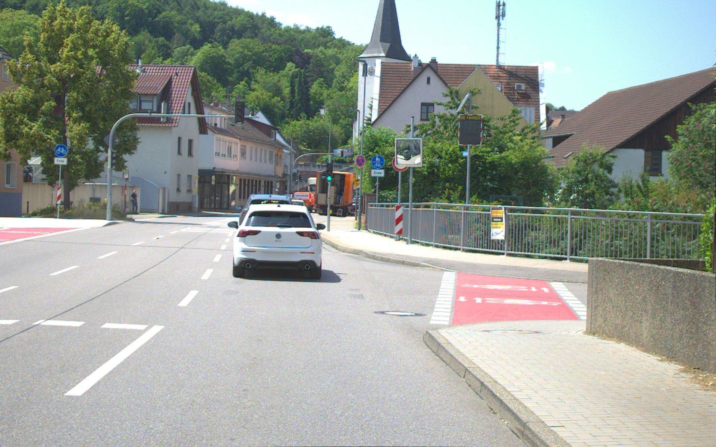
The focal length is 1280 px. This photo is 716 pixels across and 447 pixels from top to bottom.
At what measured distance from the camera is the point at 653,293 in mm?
12835

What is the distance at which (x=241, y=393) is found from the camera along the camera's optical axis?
10.1 meters

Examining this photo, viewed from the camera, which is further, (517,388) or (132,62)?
(132,62)

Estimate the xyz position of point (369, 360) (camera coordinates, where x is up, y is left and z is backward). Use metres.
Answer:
(-1.40, -0.13, -12.67)

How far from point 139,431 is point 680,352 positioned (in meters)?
5.67

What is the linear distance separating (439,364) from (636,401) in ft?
11.3

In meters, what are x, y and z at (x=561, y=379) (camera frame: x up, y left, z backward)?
(-1.32, -1.71, -10.64)

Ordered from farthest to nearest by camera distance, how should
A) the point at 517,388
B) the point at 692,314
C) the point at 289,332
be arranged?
the point at 289,332 → the point at 692,314 → the point at 517,388

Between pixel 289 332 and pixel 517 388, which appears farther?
pixel 289 332

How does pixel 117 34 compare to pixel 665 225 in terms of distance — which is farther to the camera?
pixel 117 34

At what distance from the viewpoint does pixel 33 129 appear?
62866 millimetres

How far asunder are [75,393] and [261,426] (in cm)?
183

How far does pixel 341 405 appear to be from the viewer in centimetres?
969

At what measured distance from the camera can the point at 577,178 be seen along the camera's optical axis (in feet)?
208

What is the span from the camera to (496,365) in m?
11.6

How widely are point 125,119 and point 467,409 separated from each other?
56778 millimetres

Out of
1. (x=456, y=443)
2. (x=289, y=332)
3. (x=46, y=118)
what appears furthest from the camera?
(x=46, y=118)

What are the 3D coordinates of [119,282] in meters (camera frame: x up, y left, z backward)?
(-1.10, 4.10, -22.17)

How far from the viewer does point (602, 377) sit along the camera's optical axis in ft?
35.1

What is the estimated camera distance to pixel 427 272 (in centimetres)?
2814

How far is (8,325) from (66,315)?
134 centimetres

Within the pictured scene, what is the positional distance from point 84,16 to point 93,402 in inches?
2286

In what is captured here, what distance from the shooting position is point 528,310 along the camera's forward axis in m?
20.2
